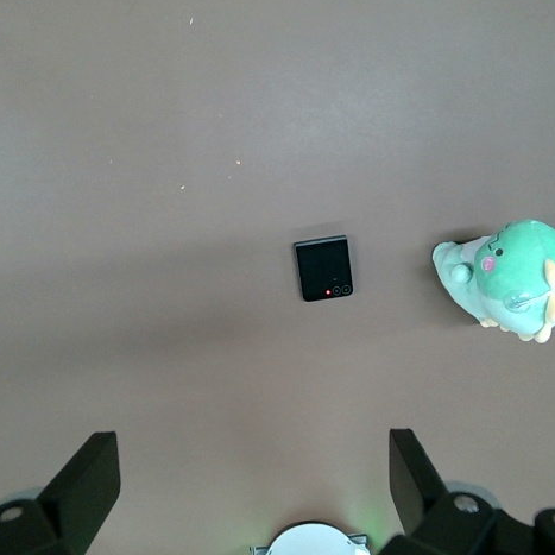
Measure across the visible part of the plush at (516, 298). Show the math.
Actual size ≈ 12.6 cm
Edges: (497, 233), (529, 340)
Size in pixels = √((529 - 497)² + (340 - 233)²) = 112 px
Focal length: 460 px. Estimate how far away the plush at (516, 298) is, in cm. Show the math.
Distance from the camera = focal length · actual size / size in pixels = 460 · 12.6 / 112 = 51.8 cm
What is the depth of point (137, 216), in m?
0.617
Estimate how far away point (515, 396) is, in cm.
68.8
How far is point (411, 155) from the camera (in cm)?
60.9
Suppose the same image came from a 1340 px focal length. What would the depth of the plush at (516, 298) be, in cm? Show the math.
Distance from the camera = focal length · actual size / size in pixels = 1340 · 12.6 / 112 = 150.8 cm
